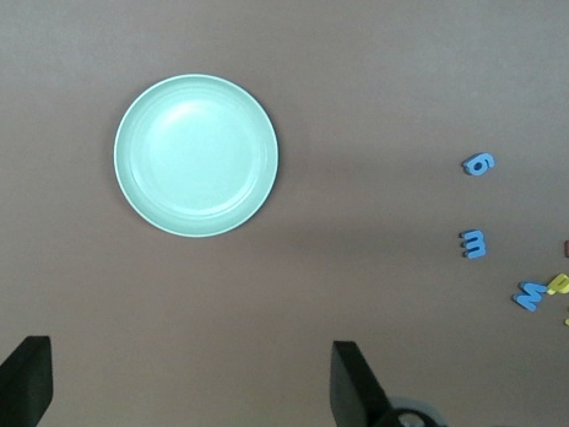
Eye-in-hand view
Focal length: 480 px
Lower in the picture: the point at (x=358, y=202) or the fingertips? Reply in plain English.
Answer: The fingertips are lower in the picture.
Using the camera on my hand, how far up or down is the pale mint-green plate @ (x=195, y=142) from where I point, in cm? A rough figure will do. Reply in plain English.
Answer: 8 centimeters up relative to the gripper axis.
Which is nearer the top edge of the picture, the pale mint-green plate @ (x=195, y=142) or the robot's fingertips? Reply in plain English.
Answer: The pale mint-green plate @ (x=195, y=142) is closer to the top edge than the robot's fingertips.
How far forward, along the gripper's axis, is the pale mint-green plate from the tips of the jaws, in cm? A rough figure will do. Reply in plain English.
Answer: 44 centimeters or so.
